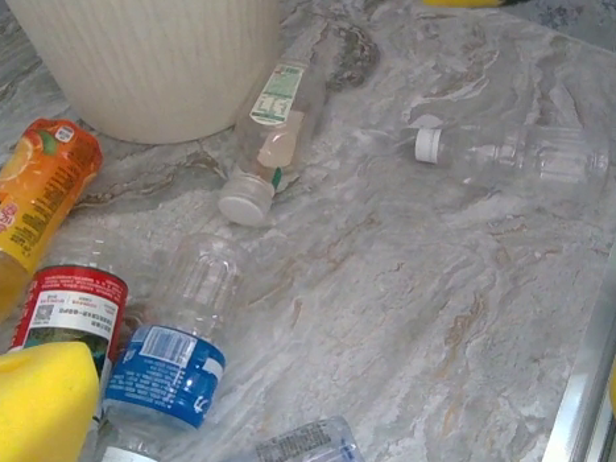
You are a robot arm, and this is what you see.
Query: Is the orange bottle at <16, 210> less than 20 cm from the gripper's fingertips?
1) Yes 2) No
Result: 2)
Query: What is the lateral distance, with direction, from the gripper tips to the blue-label bottle at <161, 376>?
1) right by 11.1 cm 2) left by 11.1 cm
Result: 2)
Query: How far is the blue-label bottle at <161, 376> beyond where the jaws currently end, along the gripper axis?
1) 7.4 cm 2) 31.1 cm 3) 64.0 cm 4) 15.1 cm
Result: 4)
Query: The blue-label bottle at <161, 376> relative to the end effector axis, up/down, as seen from the wrist camera?
1) up by 16.3 cm 2) down by 16.3 cm
Result: 2)
